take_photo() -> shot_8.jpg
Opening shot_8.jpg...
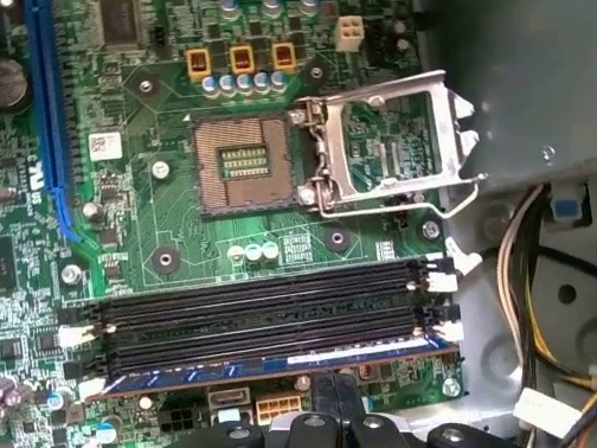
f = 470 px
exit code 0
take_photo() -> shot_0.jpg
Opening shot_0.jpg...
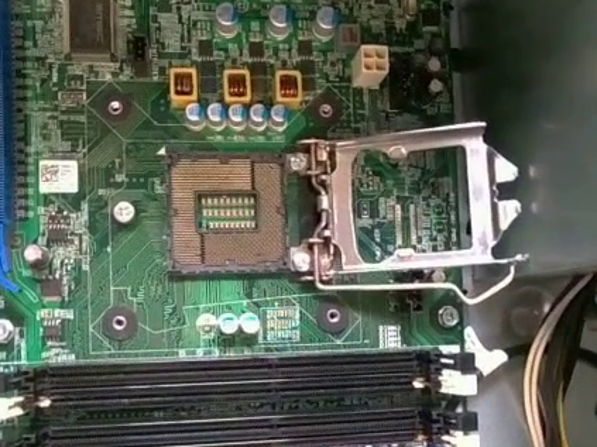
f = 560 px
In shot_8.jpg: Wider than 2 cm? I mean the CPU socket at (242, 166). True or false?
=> True
